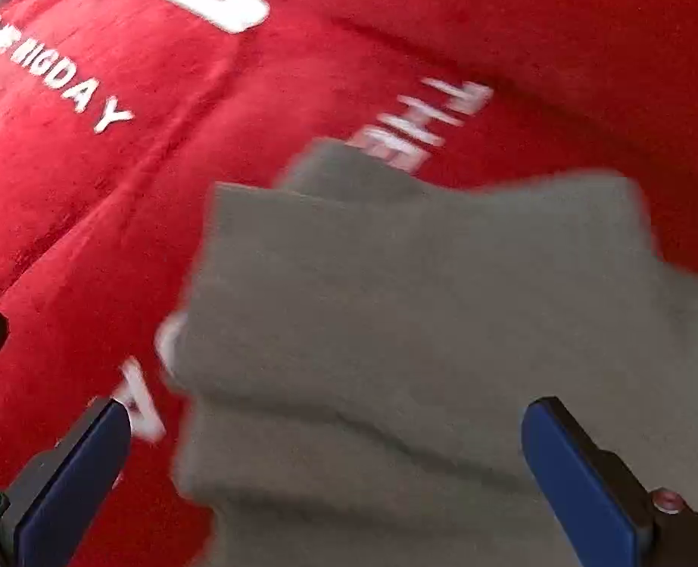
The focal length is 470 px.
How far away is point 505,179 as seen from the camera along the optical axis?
0.22 meters

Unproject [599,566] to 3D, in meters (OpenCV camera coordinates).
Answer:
(0.047, 0.053, 0.066)

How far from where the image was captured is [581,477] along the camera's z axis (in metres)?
0.08

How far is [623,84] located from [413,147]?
0.12 metres

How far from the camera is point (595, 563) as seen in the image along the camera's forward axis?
2.69 inches

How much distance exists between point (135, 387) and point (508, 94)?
0.25 m

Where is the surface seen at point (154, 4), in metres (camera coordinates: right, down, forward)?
(-0.163, -0.236, 0.318)

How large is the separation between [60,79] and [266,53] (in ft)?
0.54

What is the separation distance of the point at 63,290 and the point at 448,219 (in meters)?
0.20

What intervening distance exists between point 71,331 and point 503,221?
212mm

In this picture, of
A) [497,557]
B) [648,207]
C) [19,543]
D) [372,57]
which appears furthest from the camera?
[372,57]

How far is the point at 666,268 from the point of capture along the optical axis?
19.0 cm

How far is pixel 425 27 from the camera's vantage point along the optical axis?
24.8 centimetres

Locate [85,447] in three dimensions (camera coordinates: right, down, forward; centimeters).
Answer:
(-5.6, 3.6, 8.5)

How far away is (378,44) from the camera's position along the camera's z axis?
279 millimetres

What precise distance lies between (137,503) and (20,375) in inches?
3.82

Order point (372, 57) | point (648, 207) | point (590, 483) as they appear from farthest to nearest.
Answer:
point (372, 57) → point (648, 207) → point (590, 483)

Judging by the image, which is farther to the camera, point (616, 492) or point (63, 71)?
point (63, 71)

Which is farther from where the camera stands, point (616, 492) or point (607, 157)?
point (607, 157)

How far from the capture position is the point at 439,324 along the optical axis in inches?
7.20

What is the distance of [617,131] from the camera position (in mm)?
221

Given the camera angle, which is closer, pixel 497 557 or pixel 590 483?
pixel 590 483

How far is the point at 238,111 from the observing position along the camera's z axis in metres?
0.26
